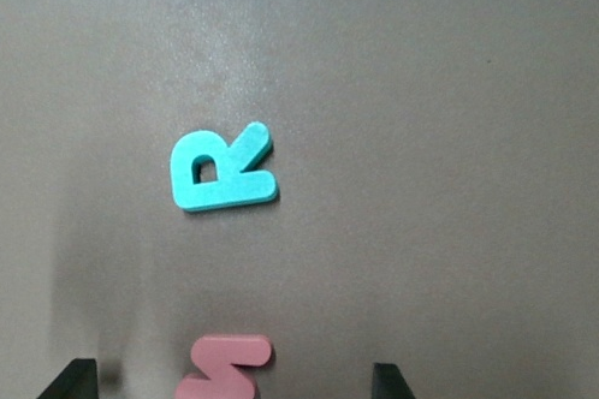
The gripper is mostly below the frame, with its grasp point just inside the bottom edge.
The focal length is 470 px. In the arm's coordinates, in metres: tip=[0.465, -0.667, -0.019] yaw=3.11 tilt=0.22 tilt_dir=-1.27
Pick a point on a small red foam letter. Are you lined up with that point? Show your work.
Small red foam letter: pixel (203, 398)
Where the gripper would land: (235, 386)
Offset right in the picture ≈ -0.008 m
Offset up in the picture ≈ 0.001 m
Picture right, in the arm's axes = (cos(yaw), sin(yaw)) = (cos(3.11), sin(3.11)) = (-1.000, 0.032)
Picture up, in the arm's axes = (-sin(yaw), cos(yaw)) = (-0.032, -1.000)
Move = offset right * picture right + offset up * picture up = -0.008 * (-1.000, 0.032) + 0.001 * (-0.032, -1.000) = (0.008, -0.001) m
New position = tip + move = (0.465, -0.667) + (0.008, -0.001) = (0.473, -0.668) m
Distance to move = sqrt(0.008^2 + (-0.001)^2) = 0.008 m
Lined up (within 0.02 m)? 0.008 < 0.02, so yes
